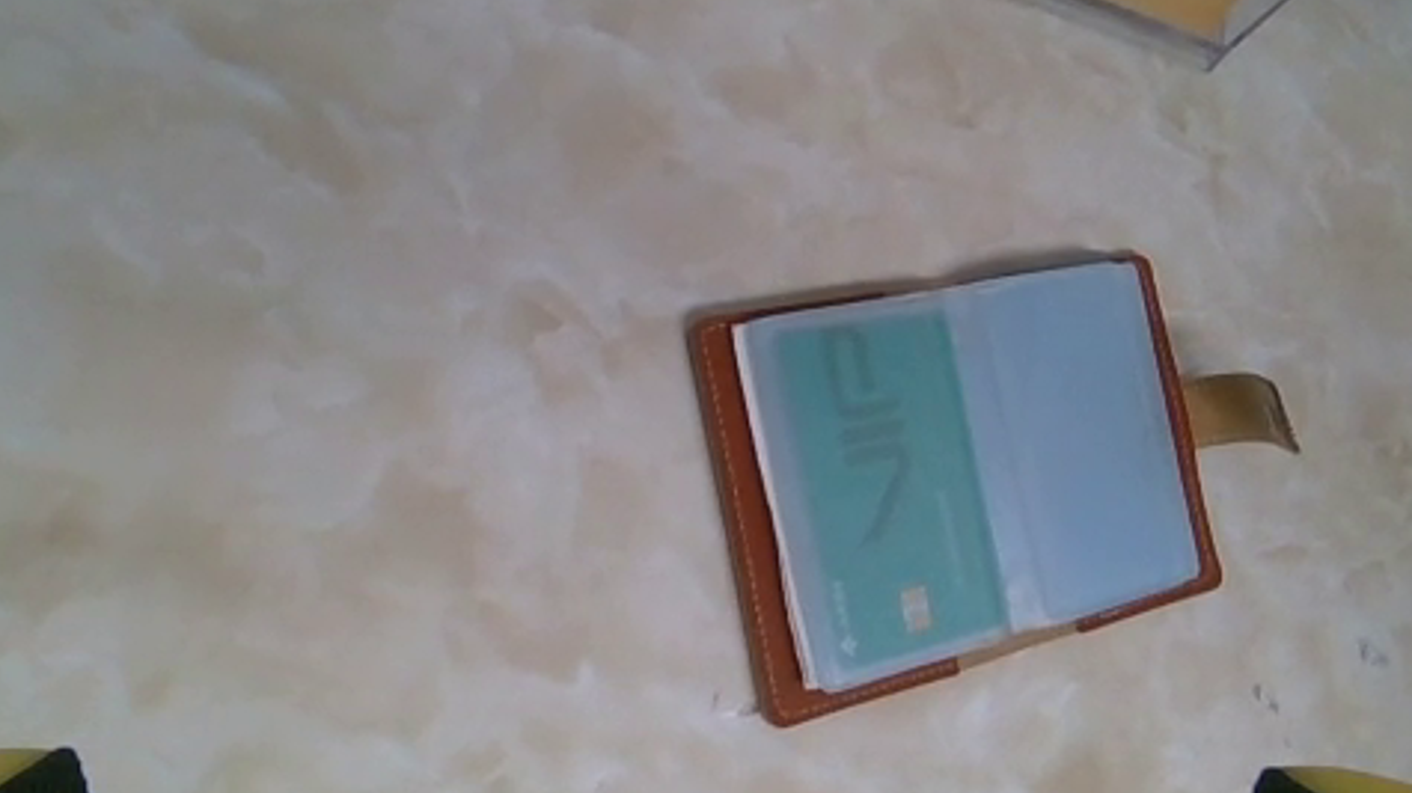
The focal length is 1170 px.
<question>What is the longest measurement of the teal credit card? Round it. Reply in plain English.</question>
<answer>That's around 9cm.</answer>
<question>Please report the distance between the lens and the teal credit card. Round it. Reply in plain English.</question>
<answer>It's roughly 30cm from the lens.</answer>
